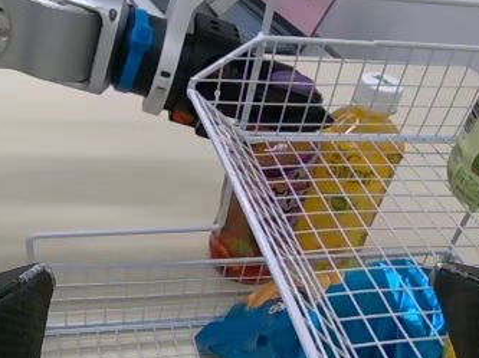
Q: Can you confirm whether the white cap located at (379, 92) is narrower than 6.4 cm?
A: yep
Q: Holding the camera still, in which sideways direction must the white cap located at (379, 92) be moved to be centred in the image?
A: left
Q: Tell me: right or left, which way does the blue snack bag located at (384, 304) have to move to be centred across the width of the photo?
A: left
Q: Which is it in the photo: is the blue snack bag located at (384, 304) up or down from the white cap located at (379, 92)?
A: down
